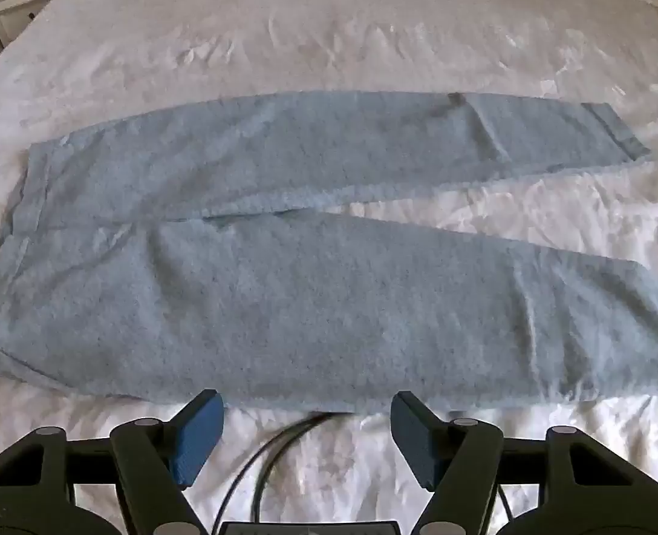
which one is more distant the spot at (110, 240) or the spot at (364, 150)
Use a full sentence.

Of the pair the spot at (110, 240) and the spot at (364, 150), the one farther out is the spot at (364, 150).

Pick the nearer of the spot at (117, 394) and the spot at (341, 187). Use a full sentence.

From the camera's viewpoint, the closer of the spot at (117, 394) and the spot at (341, 187) is the spot at (117, 394).

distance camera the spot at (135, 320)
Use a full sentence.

The spot at (135, 320) is at a depth of 14.5 inches.

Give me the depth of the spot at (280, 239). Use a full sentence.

Measured from the camera, the spot at (280, 239) is 16.7 inches away.

